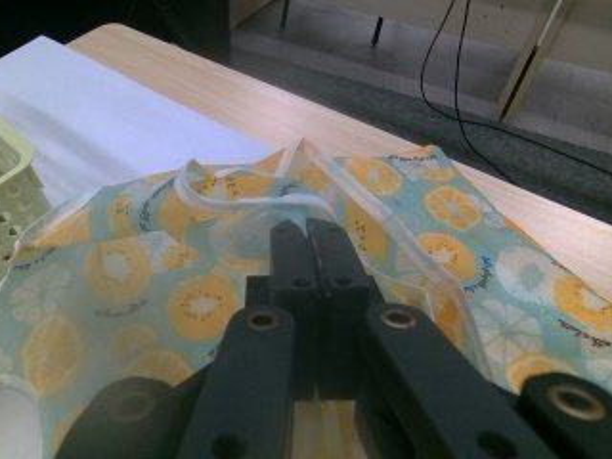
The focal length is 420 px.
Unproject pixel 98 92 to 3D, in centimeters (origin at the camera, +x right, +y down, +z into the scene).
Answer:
(-22.3, -14.7, 42.6)

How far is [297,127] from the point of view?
0.42 meters

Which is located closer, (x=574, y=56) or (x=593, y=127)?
(x=574, y=56)

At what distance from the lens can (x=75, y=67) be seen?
1.485 ft

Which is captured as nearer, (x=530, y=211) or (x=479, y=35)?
(x=530, y=211)

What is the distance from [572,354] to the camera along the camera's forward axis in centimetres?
26.1

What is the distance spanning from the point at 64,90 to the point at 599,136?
5.015ft

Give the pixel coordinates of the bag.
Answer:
(150,278)

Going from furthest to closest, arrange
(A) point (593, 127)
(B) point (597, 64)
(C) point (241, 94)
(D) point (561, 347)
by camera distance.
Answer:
(A) point (593, 127) → (B) point (597, 64) → (C) point (241, 94) → (D) point (561, 347)

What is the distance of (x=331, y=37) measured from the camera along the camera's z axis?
1.74m

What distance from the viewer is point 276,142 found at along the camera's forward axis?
408 mm

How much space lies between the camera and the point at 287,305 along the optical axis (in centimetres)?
8.0

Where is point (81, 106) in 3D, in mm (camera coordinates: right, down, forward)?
(-234, -128, 410)

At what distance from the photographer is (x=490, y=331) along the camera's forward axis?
269 millimetres

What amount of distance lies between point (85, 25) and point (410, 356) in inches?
46.81

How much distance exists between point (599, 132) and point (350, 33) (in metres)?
0.96

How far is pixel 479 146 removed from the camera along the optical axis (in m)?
1.35

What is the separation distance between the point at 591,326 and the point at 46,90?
527mm
